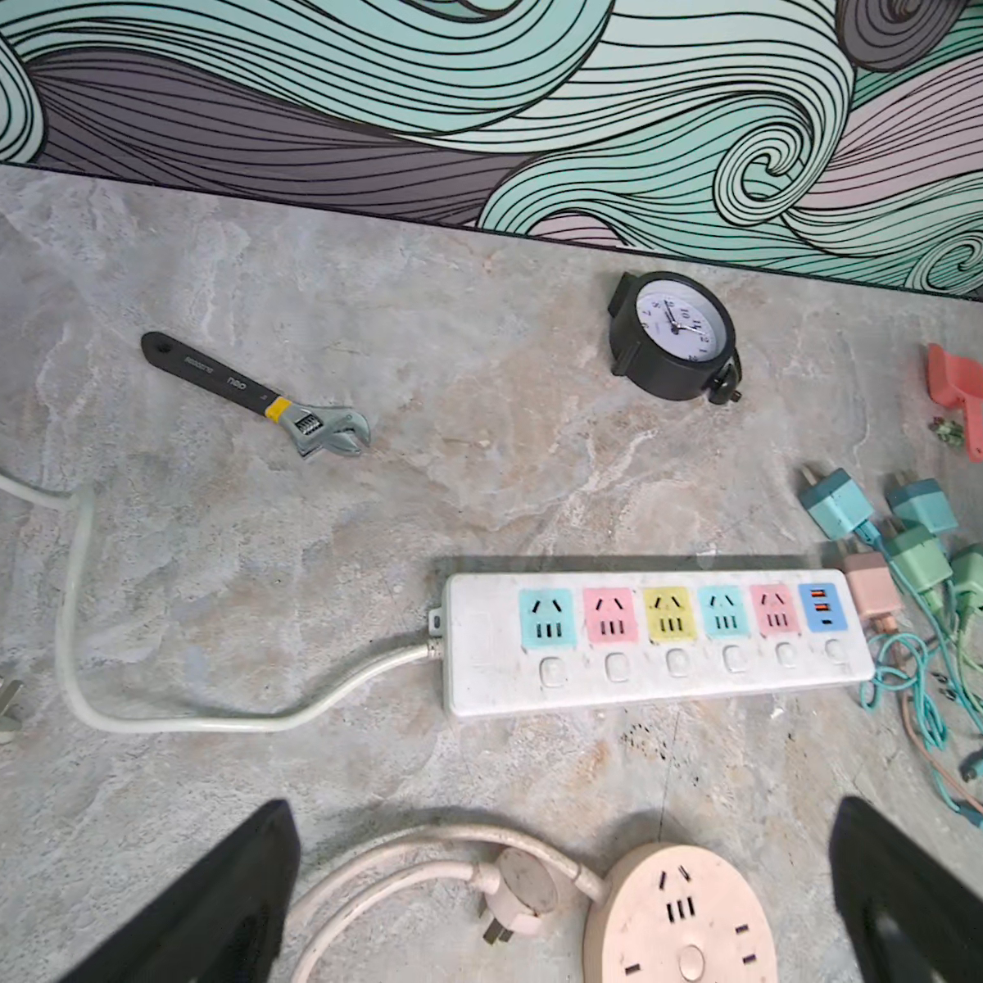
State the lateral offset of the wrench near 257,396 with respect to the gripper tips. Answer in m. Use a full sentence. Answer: In the left-right direction, the wrench near 257,396 is displaced from the claw by 0.200 m to the left.
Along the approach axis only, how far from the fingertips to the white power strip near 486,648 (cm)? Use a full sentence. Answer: For the fingertips to be even with the white power strip near 486,648, the arm must advance 19.2 cm.
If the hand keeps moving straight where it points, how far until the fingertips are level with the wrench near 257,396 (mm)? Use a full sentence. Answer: Projected onto the approach axis, the distance from the fingertips to the wrench near 257,396 comes to 302 mm.
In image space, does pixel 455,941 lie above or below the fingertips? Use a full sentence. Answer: In the shot, pixel 455,941 is below the fingertips.
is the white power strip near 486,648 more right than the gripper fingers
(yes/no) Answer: no
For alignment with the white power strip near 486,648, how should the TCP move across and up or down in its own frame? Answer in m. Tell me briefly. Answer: Move 0.042 m to the left and 0.126 m down.
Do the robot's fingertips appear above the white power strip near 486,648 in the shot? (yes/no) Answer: No.
